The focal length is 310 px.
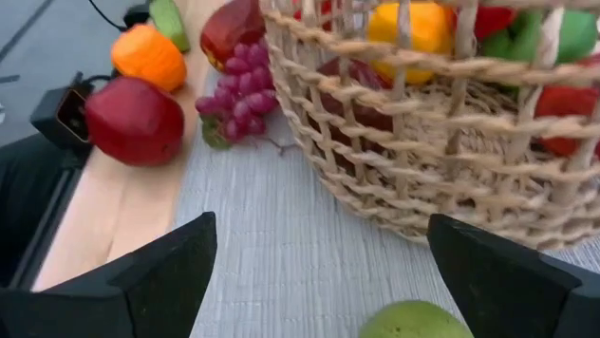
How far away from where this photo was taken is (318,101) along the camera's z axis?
0.179 m

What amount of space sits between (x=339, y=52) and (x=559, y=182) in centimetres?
12.0

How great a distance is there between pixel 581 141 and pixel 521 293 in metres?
0.102

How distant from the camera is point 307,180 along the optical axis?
274mm

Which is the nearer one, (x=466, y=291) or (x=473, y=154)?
(x=466, y=291)

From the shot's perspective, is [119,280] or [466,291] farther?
[466,291]

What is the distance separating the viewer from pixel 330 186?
22.2cm

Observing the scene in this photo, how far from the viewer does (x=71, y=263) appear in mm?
249

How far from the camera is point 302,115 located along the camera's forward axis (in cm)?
20.5

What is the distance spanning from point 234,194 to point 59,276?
153 mm

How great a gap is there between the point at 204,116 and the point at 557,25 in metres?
0.255

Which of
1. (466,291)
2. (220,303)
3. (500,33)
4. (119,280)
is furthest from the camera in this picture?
(500,33)

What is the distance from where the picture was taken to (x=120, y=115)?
251mm

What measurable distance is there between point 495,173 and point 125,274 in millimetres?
164

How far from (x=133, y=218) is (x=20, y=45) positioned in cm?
263.9

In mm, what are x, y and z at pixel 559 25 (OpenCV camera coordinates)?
(92, -51, 110)

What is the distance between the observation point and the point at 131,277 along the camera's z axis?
0.201 ft

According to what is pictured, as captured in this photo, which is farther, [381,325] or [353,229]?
[353,229]

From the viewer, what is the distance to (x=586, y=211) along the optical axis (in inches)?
6.20

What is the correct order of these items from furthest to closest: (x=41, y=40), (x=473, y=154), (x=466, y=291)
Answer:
(x=41, y=40) → (x=473, y=154) → (x=466, y=291)

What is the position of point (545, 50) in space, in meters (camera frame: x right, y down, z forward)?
(0.090, -0.043, 0.113)

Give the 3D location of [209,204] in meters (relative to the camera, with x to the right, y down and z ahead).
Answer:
(-0.079, 0.031, 0.269)

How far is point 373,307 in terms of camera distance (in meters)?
0.210
